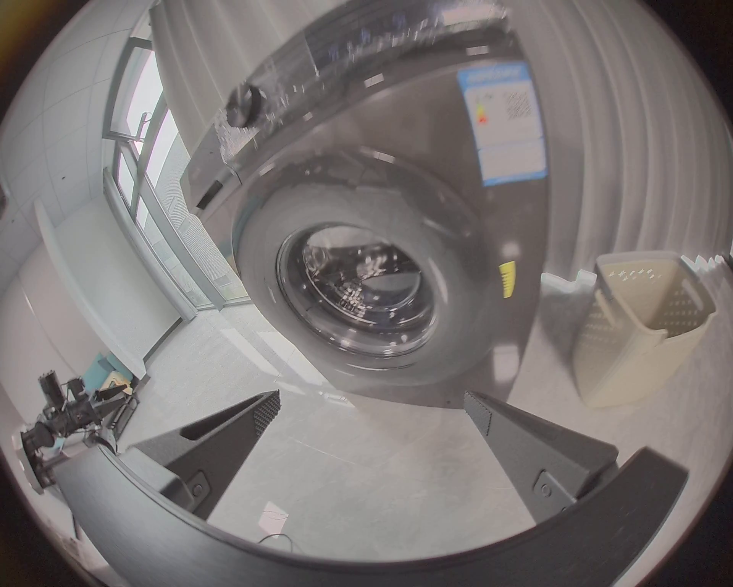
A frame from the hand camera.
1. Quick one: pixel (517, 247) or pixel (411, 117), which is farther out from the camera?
Pixel (517, 247), it's more distant.
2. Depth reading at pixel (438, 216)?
210 mm.
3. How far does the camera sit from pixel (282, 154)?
Maybe 205 mm.
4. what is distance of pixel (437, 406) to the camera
Close to 535 mm.
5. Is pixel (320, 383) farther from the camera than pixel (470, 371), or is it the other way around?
Pixel (320, 383) is the farther one.
